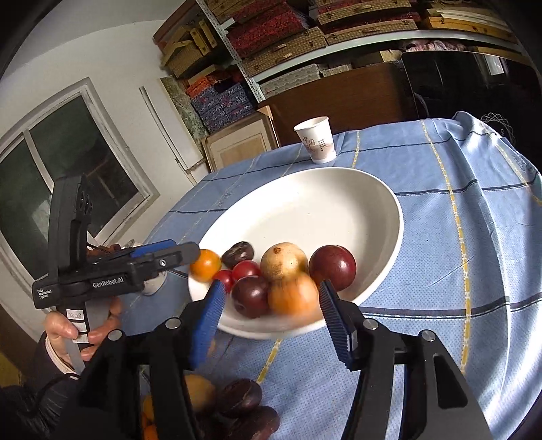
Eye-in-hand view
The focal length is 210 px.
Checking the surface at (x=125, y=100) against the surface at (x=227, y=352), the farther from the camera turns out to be the surface at (x=125, y=100).
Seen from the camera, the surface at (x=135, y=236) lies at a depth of 118.1 cm.
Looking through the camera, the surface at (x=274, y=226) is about 29.5 cm away.
